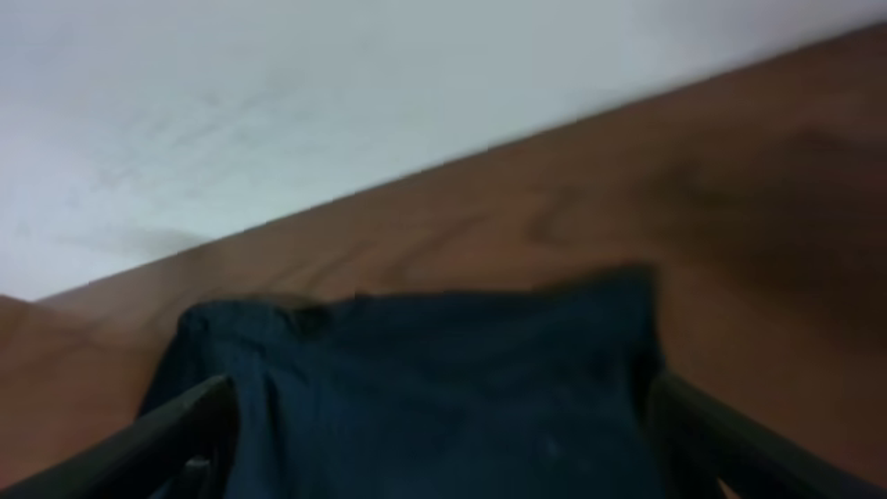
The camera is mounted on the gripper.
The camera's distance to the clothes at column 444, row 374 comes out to 324 millimetres.
